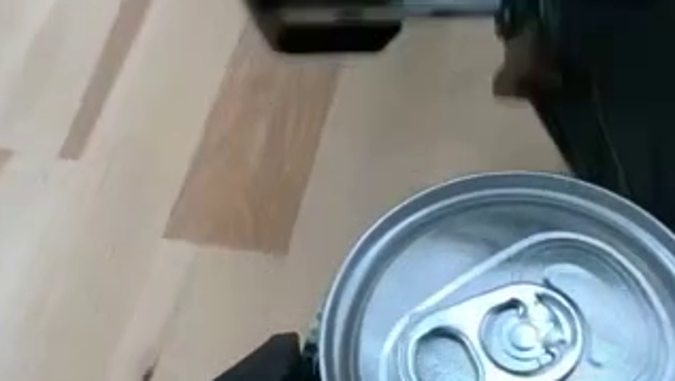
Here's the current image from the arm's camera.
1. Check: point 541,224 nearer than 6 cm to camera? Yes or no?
no
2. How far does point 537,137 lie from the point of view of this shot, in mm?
251 mm
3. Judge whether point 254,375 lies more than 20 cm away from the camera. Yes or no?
no
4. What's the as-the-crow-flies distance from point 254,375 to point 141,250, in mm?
174 mm
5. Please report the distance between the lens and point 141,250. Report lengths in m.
0.252 m
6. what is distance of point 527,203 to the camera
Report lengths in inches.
3.8 in
